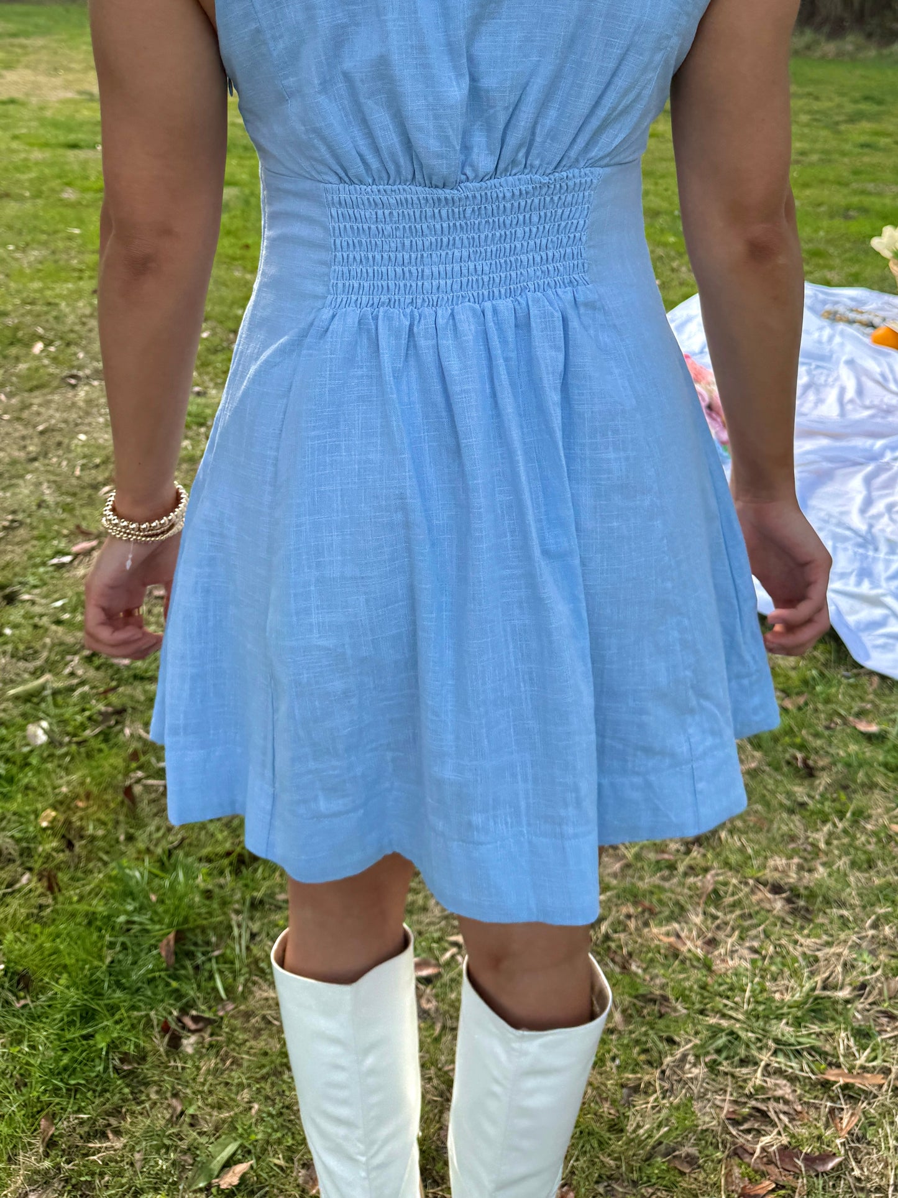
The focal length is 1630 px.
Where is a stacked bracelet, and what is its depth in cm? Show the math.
Location: (145, 525)
Edge pixels: (103, 526), (183, 516)
Size in pixels = √((183 - 103)² + (526 - 516)²) = 81 px
Physical size ≈ 6.5 cm
Distance = focal length × physical size / size in pixels = 1630 × 6.5 / 81 = 130.8 cm
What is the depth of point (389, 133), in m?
1.081
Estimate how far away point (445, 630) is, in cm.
116.0
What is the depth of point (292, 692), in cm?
116.5
